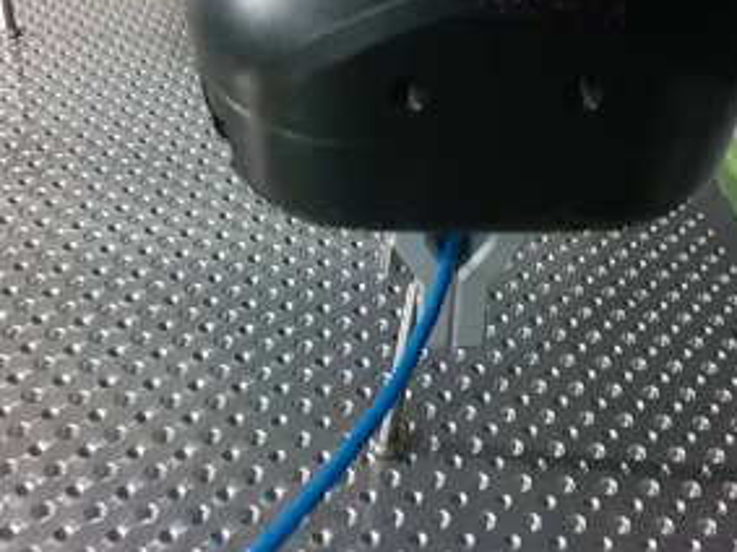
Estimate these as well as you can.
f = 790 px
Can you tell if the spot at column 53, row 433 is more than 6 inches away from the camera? yes
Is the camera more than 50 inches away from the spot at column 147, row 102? no
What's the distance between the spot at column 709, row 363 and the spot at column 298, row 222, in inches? 9.9 inches
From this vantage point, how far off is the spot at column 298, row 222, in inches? 19.2 inches
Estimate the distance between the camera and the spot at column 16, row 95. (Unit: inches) 22.4 inches
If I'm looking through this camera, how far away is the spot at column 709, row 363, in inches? 16.9 inches
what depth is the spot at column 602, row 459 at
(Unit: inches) 14.5 inches
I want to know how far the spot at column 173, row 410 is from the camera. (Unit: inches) 14.3 inches
